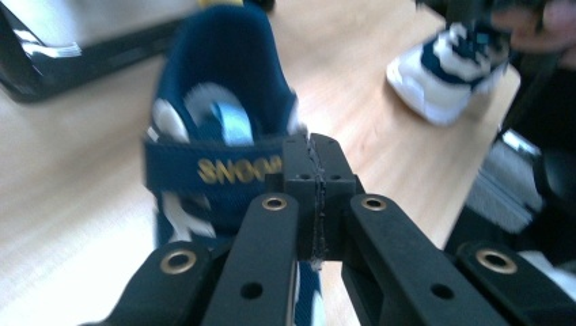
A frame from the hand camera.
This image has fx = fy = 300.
1. I want to know how far the point at <304, 21> is from the camera.
14.0 inches
2. What's the camera's distance to the point at <315, 84>?
11.7 inches
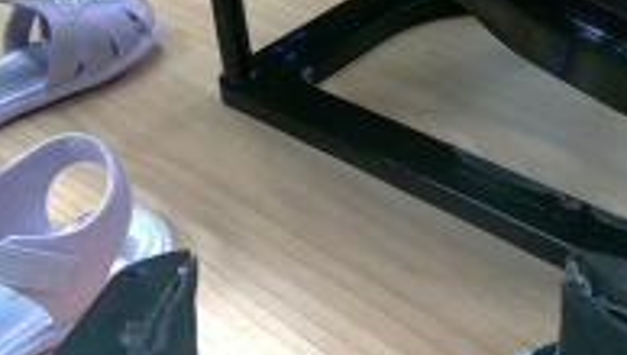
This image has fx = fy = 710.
3. I want to know how far the point at <260, 182> is from the camera.
13.3 inches
4. What's the camera's distance to the point at <431, 124>?
14.3 inches
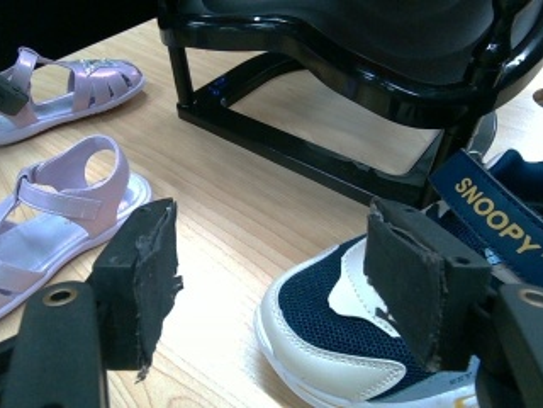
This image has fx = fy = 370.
5. I want to know how far the point at <291, 250> is from the camera.
10.1 inches
6. What's the camera's distance to the point at <50, 376>?
1.9 inches
